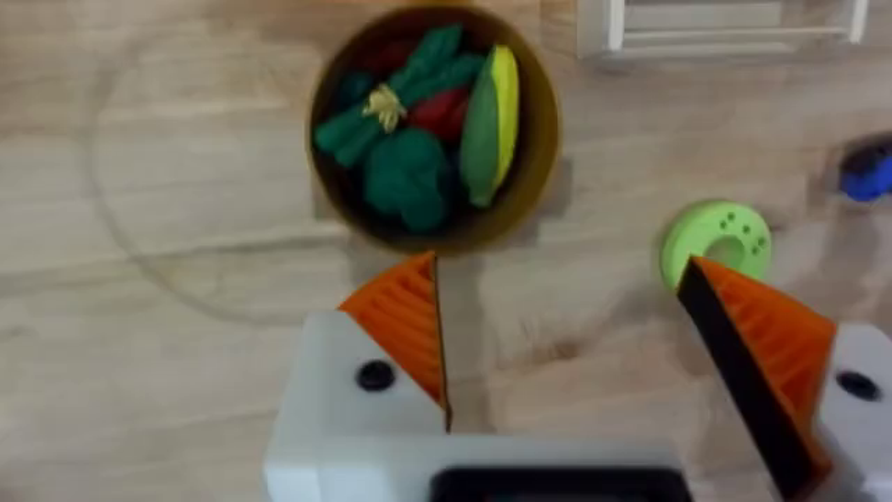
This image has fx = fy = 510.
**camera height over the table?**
About 14.7 in.

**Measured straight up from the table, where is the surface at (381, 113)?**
About 3.5 in.

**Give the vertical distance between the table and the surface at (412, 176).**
About 3.5 in.

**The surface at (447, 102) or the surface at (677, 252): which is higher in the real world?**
The surface at (447, 102).

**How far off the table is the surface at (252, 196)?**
About 0.0 in.

